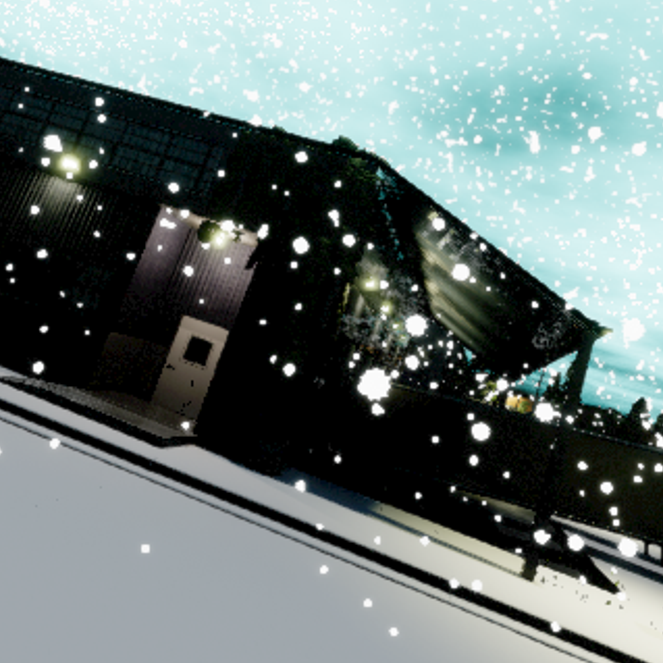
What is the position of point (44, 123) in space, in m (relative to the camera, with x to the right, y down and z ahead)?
(-8.20, -5.99, 18.17)

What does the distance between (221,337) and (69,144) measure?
6.89 metres

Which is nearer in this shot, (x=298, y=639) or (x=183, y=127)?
(x=298, y=639)

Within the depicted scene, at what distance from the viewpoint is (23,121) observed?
18.3 metres

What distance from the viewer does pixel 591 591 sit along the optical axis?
52.9 ft

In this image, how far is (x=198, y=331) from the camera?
741 inches

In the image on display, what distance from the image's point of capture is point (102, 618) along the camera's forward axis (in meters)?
6.88

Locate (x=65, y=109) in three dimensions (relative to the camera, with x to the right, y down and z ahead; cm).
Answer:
(-761, -640, 1812)

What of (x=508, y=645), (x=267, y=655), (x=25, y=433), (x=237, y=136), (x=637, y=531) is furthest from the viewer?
(x=637, y=531)

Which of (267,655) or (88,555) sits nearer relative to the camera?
(267,655)

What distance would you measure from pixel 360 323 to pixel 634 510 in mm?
10254

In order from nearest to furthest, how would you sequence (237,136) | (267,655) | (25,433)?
(267,655), (25,433), (237,136)

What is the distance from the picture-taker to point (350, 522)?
45.7 ft

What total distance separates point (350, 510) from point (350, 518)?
0.86 m

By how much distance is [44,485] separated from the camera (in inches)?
400

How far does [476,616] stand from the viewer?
11.7 m

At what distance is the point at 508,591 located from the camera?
13.1m

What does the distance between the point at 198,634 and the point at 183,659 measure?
1.98ft

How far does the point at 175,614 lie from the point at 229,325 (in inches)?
450

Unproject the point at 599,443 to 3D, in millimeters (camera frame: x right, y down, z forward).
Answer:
(8604, 3373, 22404)

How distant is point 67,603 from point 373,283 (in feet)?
48.3

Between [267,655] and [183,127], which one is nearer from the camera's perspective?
[267,655]

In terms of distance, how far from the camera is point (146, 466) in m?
13.0
